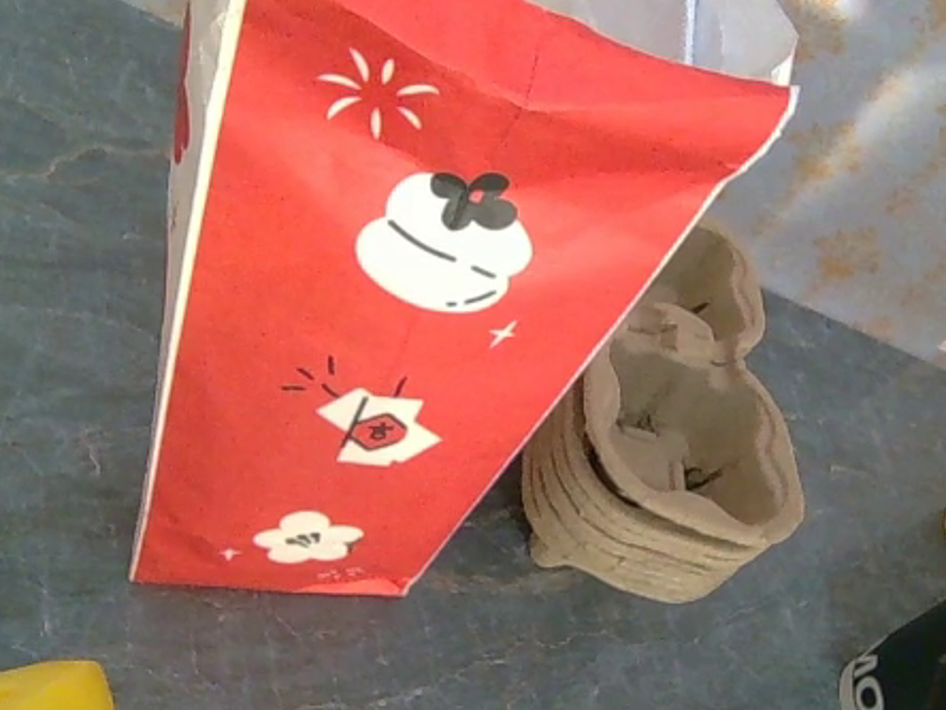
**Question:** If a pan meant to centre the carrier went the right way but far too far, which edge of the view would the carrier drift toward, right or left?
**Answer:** Left

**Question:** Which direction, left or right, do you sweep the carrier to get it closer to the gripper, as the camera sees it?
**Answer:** Left

